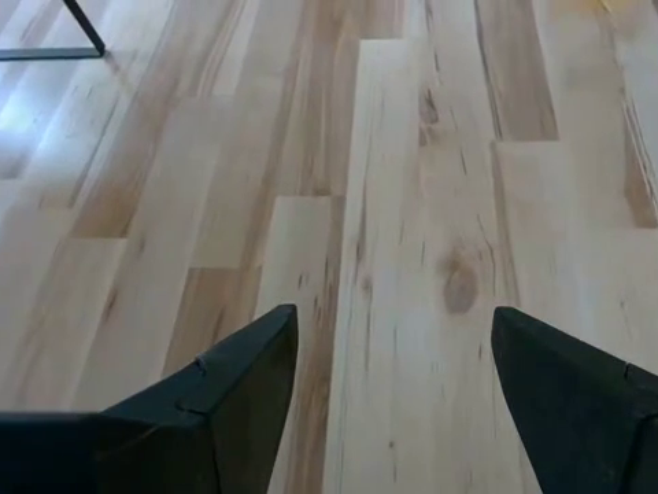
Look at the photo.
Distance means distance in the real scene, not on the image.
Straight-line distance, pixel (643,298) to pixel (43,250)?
33.8 centimeters
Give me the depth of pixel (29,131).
33.3 centimeters
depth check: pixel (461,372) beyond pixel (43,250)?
No
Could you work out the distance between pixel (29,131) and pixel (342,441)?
30.8 centimeters
